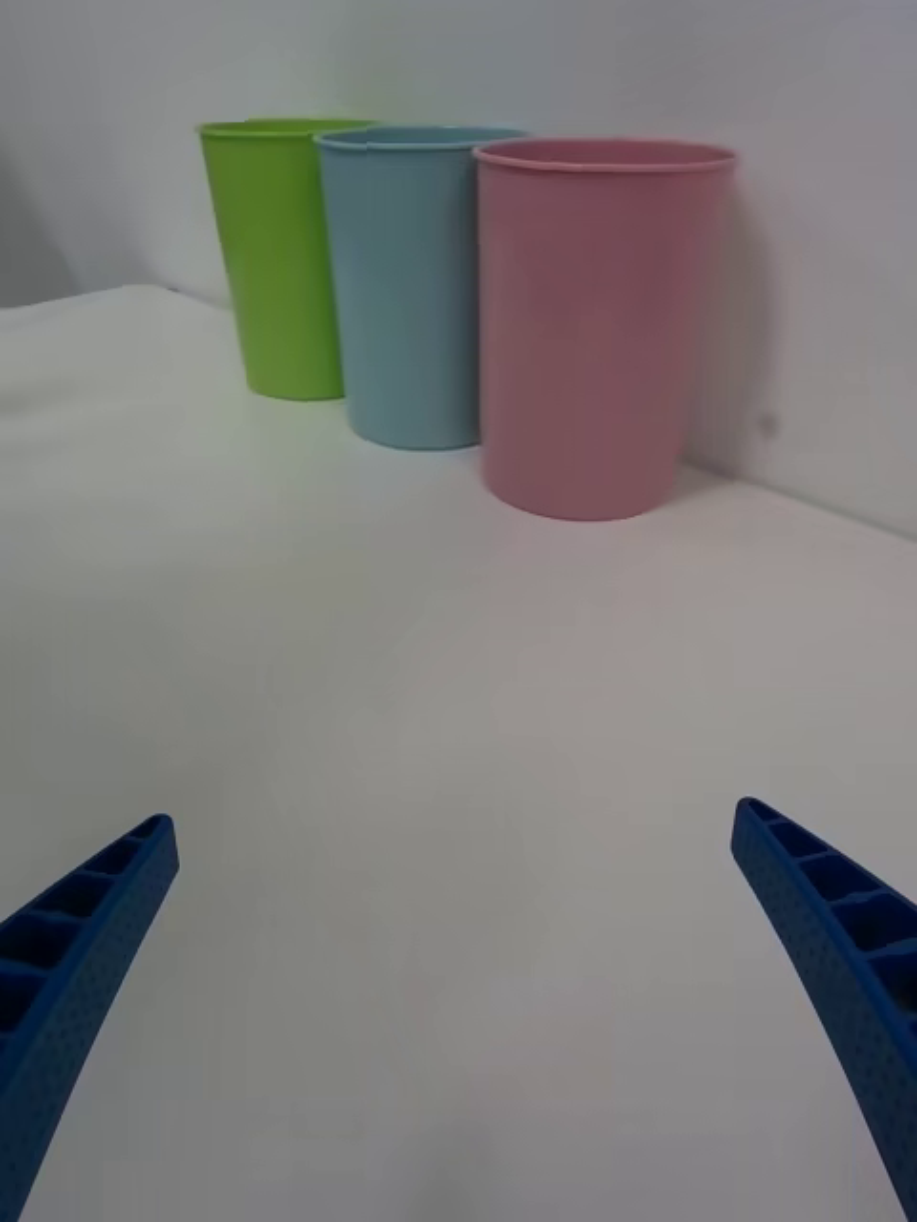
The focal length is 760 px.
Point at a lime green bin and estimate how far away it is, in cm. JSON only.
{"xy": [283, 256], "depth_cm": 63.7}
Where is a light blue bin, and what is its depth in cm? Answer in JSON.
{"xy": [411, 287], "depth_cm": 54.4}
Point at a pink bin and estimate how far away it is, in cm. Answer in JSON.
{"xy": [597, 327], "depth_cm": 44.9}
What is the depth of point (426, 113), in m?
0.640
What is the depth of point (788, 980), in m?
0.267
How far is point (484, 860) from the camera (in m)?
0.309
